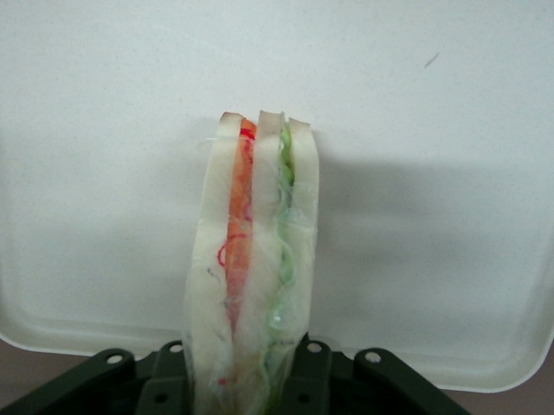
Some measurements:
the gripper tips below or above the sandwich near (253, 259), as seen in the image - below
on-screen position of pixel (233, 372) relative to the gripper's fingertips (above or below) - below
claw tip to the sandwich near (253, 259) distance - 5.6 cm
